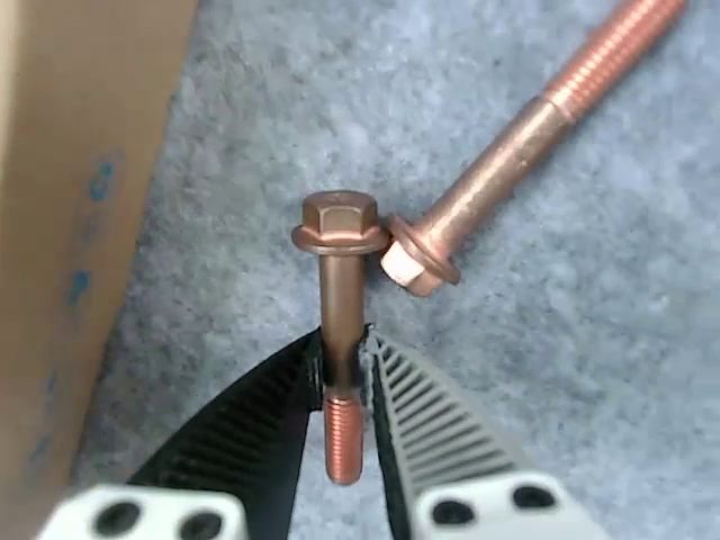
How far away from the viewer does the point at x=619, y=214 sit, in millimeters? No need to be exact. Just the number. 113
quick q: the grey desk @ x=629, y=372 farther from cam than the short copper bolt @ x=339, y=280? Answer yes or no. Yes
Of the two, the point at x=128, y=396 and the cardboard box @ x=80, y=226, which is closest to the camera? cardboard box @ x=80, y=226
depth of the longer bolt @ x=528, y=131
Answer in millimeters. No need to be exact. Just the number. 99
I want the one farther from the camera, the point at x=377, y=497 or the point at x=437, y=326. point at x=377, y=497
Estimate how far from the lens the point at x=473, y=98 is. Answer in millimeters. No need to be exact. Just the number. 106
How long would a straight line from the cardboard box @ x=80, y=226 to the longer bolt @ x=528, y=131 be, in millimeters? No need to be exact. Just the number. 85
